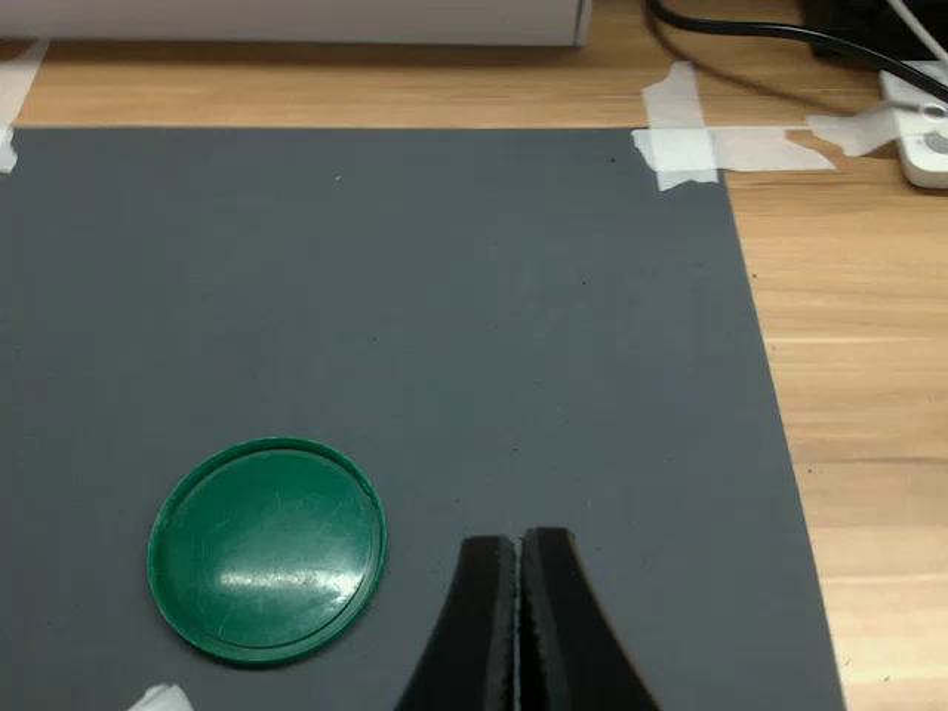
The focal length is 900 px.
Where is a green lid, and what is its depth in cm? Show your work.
Location: (268, 541)
Edge pixels: (148, 551), (384, 551)
Size in pixels = 384 - 148 = 236 px
Physical size ≈ 8.5 cm
Depth = focal length * physical size / size in pixels = 900 * 8.5 / 236 = 32.4 cm
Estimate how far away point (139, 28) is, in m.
0.510
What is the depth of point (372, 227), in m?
0.436
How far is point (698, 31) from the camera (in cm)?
50.2
